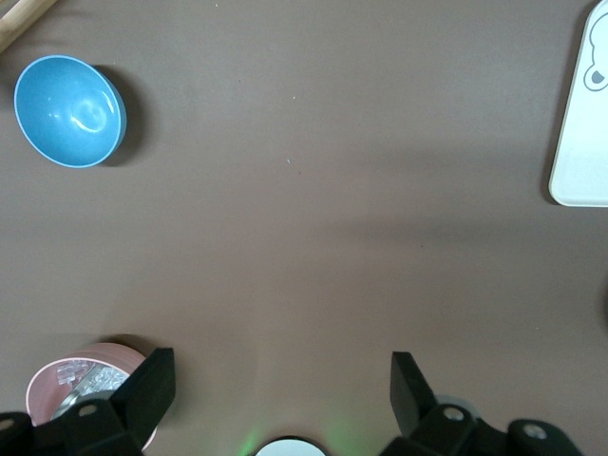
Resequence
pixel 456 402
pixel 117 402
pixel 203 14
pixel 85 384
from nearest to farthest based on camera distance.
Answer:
pixel 117 402 < pixel 203 14 < pixel 85 384 < pixel 456 402

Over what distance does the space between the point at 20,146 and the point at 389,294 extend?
1.940ft

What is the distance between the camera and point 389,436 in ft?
2.178

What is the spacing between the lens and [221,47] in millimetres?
483

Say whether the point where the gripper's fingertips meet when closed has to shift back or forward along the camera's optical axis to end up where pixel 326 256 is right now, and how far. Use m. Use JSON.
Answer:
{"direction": "forward", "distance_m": 0.401}

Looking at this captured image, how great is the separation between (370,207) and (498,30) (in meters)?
0.280

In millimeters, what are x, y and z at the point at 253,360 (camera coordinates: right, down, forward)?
(-91, 218, 624)

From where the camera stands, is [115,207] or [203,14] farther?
[115,207]

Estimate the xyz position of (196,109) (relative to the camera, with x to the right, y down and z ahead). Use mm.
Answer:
(-153, -169, 506)

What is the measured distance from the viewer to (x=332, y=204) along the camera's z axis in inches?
21.30

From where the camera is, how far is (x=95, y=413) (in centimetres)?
10.2

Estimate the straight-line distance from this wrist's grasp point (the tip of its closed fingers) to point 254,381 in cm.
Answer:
51.8

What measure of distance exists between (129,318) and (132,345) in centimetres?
5.1

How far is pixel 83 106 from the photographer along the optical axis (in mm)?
494

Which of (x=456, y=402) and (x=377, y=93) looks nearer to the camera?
(x=377, y=93)

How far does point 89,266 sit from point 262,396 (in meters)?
0.361

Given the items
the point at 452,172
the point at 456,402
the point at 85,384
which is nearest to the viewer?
the point at 452,172

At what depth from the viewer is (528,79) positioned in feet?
1.587

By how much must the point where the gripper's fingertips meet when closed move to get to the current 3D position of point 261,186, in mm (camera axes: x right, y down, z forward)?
(-55, -128, 371)

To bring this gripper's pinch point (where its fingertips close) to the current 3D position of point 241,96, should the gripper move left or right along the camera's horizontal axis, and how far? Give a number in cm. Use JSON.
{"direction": "left", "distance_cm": 7.8}

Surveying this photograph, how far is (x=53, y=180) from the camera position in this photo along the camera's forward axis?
541mm

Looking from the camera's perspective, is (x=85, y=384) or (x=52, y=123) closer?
(x=52, y=123)

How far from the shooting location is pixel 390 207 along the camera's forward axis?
1.771 feet

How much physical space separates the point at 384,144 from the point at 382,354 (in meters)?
0.342

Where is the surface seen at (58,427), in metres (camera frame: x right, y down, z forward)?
(-0.069, 0.055, 0.102)

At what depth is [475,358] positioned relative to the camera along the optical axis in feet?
2.007

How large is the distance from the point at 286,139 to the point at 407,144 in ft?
0.553
